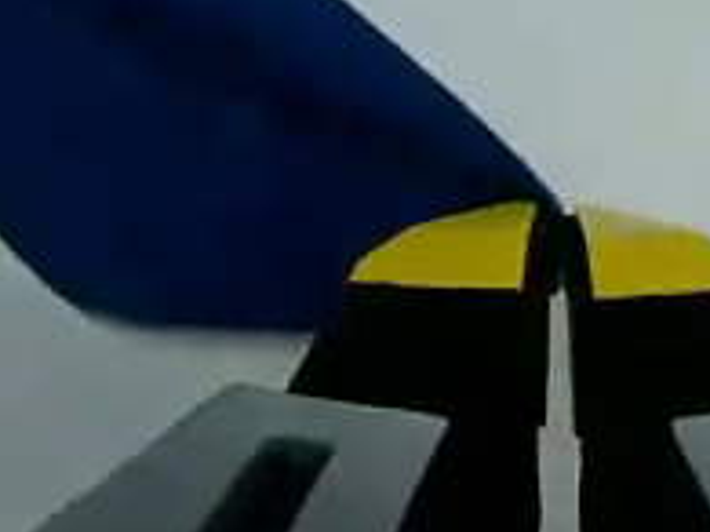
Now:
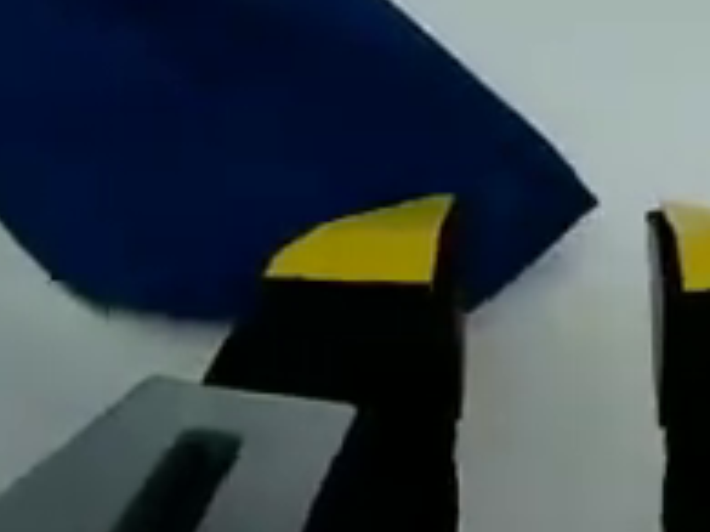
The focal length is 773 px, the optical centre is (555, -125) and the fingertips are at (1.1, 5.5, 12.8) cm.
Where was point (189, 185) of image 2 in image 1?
[198, 191]
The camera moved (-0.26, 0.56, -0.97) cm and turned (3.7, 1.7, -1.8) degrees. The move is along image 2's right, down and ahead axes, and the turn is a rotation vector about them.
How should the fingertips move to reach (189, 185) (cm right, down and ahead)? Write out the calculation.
In image 1: (198, 191)
Lens distortion: large, but it has little effect on this depth
Without the rotation = (198, 191) rotated by (-3.7, -1.7, 1.8) degrees = (148, 244)
Parallax in y = 244 - 185 = 59 px
Pixels from centre = 244 - (-125) = 369 px
Depth = (focal length * move down - pixels from centre * move ahead) / parallax = (773 * 0.56 - 369 * (-0.97)) / 59 = (432.88 - (-357.93)) / 59 = 790.81 / 59 = 13.4 cm
Right of the camera ~ -7.4 cm
Down from the camera ~ 6.2 cm
Offset = (right, down, depth) - fingertips = (-7.4, 6.2, 13.4) - (1.1, 5.5, 12.8) = (-8.5, 0.7, 0.6) cm
Between the fingers? no
